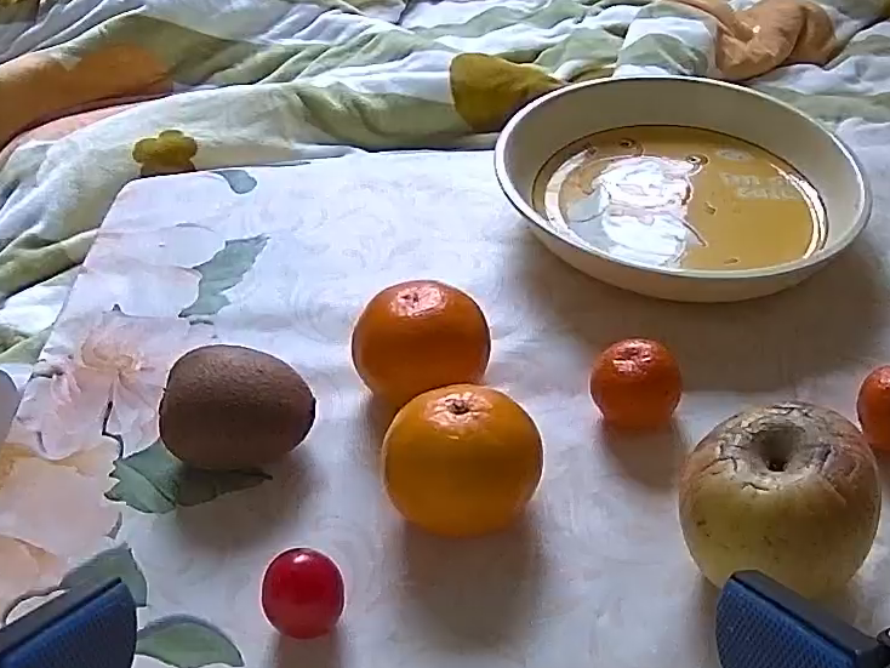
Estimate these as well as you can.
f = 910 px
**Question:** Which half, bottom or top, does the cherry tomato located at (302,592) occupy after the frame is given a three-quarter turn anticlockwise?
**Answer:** Top.

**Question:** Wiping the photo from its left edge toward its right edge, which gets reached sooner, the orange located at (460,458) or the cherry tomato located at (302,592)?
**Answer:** The cherry tomato.

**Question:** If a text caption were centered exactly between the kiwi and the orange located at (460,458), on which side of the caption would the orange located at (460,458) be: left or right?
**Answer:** Right.

